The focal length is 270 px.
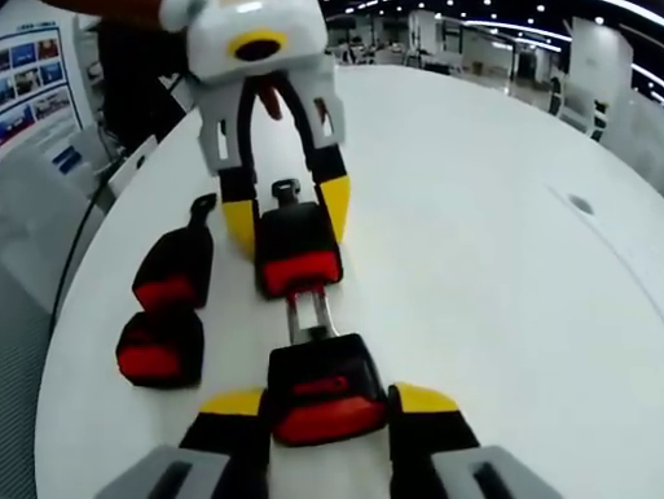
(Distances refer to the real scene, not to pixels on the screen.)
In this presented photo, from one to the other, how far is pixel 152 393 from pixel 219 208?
18.5 cm

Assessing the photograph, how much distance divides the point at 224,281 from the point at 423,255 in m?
0.143

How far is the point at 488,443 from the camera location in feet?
0.303

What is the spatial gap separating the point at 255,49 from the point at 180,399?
0.189 metres

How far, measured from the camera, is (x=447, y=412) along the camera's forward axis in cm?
7.4

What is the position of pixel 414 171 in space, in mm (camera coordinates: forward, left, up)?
(284, -91, 86)

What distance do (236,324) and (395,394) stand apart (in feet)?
0.345

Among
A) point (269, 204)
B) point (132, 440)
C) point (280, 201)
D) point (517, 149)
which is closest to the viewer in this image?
point (132, 440)

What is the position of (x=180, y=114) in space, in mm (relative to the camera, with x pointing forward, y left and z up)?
(819, 552, 515)

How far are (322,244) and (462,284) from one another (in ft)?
0.317

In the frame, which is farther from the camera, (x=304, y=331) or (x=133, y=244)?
(x=133, y=244)

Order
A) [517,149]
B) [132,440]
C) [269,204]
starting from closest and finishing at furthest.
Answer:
1. [132,440]
2. [269,204]
3. [517,149]

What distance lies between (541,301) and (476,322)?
2.43 inches

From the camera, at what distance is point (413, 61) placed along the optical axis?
4128mm

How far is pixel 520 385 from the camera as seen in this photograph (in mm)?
112

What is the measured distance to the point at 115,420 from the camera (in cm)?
10.2

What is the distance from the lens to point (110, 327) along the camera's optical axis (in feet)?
0.506

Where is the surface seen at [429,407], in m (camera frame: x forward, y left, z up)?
(0.079, -0.034, -0.054)

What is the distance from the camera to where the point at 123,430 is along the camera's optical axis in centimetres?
9.8

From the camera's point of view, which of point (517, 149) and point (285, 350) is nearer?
point (285, 350)

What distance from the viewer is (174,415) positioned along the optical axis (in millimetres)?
111

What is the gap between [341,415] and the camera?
9.3 cm

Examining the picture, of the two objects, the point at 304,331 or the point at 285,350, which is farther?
the point at 304,331
